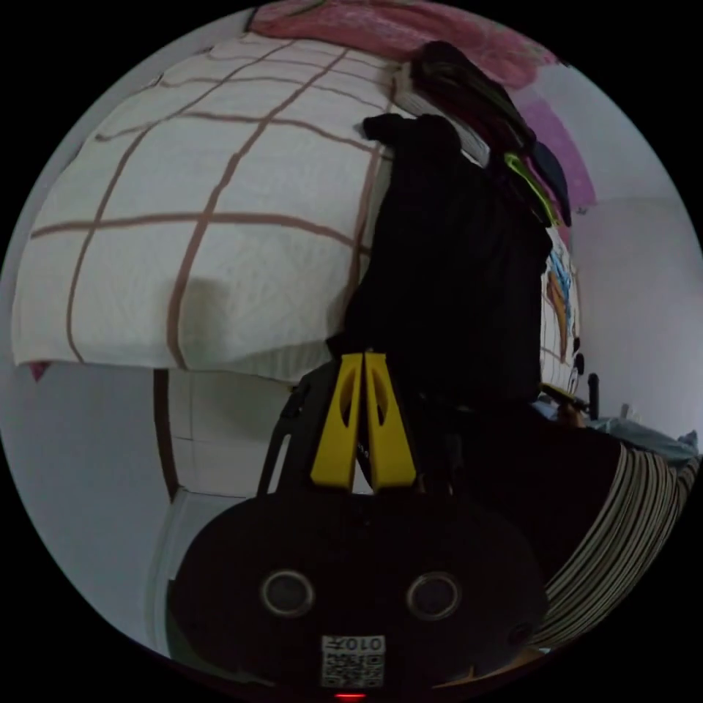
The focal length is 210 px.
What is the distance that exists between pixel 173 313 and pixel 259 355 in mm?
105

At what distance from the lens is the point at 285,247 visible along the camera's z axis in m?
0.19

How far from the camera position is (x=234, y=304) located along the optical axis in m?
0.18

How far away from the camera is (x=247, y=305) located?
18.6cm

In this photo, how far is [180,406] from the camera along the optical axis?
0.72 m

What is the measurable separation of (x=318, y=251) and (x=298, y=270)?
0.105ft

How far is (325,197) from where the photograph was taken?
0.672ft

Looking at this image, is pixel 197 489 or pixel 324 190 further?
pixel 197 489

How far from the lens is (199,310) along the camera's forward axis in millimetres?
168

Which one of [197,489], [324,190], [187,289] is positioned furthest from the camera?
[197,489]

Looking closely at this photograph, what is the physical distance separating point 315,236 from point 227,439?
102.9 cm

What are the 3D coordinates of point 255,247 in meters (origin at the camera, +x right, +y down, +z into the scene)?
(-0.102, -0.115, 0.180)

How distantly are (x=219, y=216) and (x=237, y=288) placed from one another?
9.0 centimetres

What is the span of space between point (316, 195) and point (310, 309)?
145 millimetres

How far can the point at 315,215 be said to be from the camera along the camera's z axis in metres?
0.20

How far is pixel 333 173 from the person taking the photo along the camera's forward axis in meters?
0.21

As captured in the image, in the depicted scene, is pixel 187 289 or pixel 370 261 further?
pixel 370 261

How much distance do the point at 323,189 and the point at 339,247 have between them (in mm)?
88

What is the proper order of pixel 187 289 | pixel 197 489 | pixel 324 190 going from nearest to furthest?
1. pixel 187 289
2. pixel 324 190
3. pixel 197 489

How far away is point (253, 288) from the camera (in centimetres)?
18.5

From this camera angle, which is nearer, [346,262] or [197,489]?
[346,262]

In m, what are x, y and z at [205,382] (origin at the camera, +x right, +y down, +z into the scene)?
(-0.669, 0.108, 0.780)

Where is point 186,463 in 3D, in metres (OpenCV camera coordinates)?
(-0.850, 0.530, 0.749)
